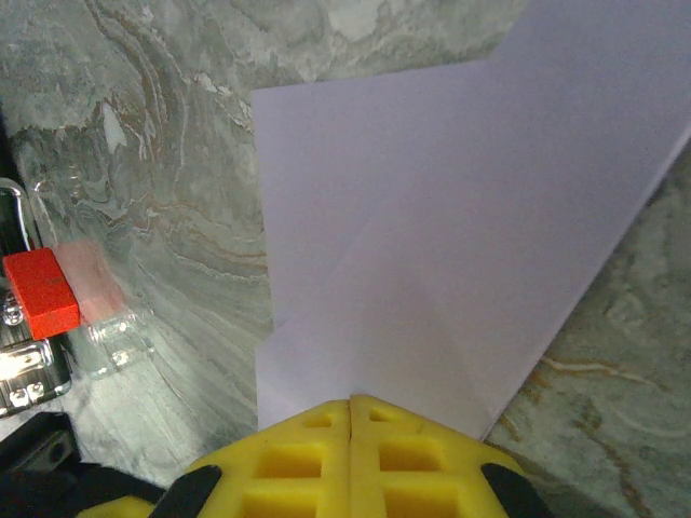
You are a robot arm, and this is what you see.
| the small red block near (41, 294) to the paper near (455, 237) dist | 12.9 inches. |
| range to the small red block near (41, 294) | 11.6 inches. |
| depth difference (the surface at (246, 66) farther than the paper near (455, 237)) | 1.0 inches. |
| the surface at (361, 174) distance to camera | 3.0 inches. |
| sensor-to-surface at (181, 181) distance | 5.0 inches. |
